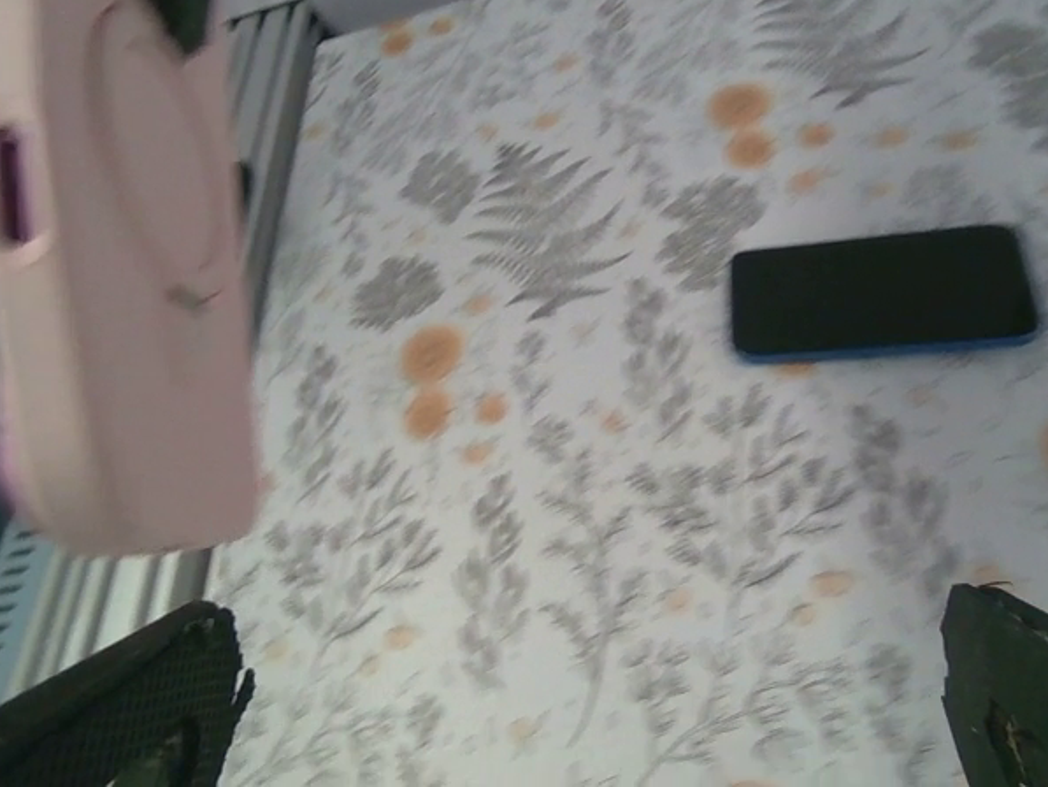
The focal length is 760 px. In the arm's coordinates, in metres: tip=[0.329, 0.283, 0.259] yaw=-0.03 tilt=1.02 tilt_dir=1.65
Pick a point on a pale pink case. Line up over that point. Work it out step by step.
Pale pink case: pixel (104, 206)
Where the gripper would land: (722, 783)
Gap right in the picture ≈ -0.074 m
Gap up in the picture ≈ 0.063 m
Picture right, in the arm's axes = (cos(yaw), sin(yaw)) = (cos(-0.03), sin(-0.03)) = (1.000, -0.030)
Picture up, in the arm's axes = (-sin(yaw), cos(yaw)) = (0.030, 1.000)
Move = gap right * picture right + gap up * picture up = -0.074 * (1.000, -0.030) + 0.063 * (0.030, 1.000) = (-0.072, 0.065) m
New position = tip + move = (0.329, 0.283) + (-0.072, 0.065) = (0.257, 0.348) m
Length of the move = sqrt((-0.072)^2 + 0.065^2) = 0.097 m
Lined up before moving (within 0.02 m)? 0.097 >= 0.02, so no
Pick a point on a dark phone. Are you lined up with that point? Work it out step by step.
Dark phone: pixel (904, 294)
Where the gripper would land: (722, 783)
Gap right in the picture ≈ 0.113 m
Gap up in the picture ≈ 0.215 m
Picture right, in the arm's axes = (cos(yaw), sin(yaw)) = (cos(-0.03), sin(-0.03)) = (1.000, -0.030)
Picture up, in the arm's axes = (-sin(yaw), cos(yaw)) = (0.030, 1.000)
Move = gap right * picture right + gap up * picture up = 0.113 * (1.000, -0.030) + 0.215 * (0.030, 1.000) = (0.119, 0.212) m
New position = tip + move = (0.329, 0.283) + (0.119, 0.212) = (0.448, 0.495) m
Length of the move = sqrt(0.119^2 + 0.212^2) = 0.243 m
Lined up (within 0.02 m)? 0.243 >= 0.02, so no
